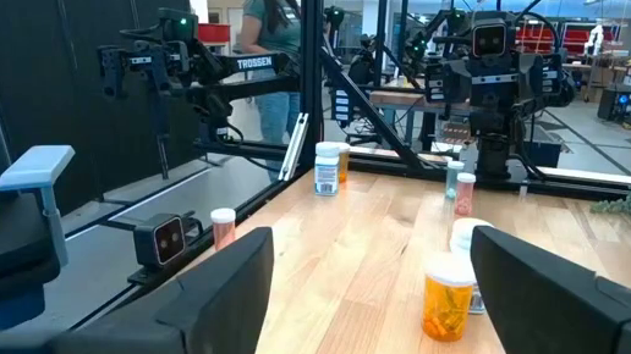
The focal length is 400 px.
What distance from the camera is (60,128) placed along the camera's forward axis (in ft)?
7.971

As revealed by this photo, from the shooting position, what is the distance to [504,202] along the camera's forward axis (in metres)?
0.652

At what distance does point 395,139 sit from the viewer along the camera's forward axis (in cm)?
76.4

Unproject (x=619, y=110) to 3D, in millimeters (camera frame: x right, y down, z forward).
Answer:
(3758, -825, 4592)

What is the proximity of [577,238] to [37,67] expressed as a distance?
2643 millimetres

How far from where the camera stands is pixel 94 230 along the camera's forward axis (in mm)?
2274

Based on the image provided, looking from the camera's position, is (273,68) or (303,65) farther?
(273,68)

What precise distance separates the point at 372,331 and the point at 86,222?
2.417 m

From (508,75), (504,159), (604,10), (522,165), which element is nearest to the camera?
(508,75)

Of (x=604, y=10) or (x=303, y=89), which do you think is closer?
(x=303, y=89)

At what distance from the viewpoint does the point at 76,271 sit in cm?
186.9

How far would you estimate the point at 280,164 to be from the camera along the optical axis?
0.868 m

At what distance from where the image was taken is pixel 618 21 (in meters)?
4.313

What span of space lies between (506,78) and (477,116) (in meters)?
0.147

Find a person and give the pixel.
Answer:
(270, 32)

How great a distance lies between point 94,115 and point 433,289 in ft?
9.240

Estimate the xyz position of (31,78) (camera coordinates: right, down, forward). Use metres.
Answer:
(-1.524, -0.530, 2.237)

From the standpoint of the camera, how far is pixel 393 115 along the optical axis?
7.385ft
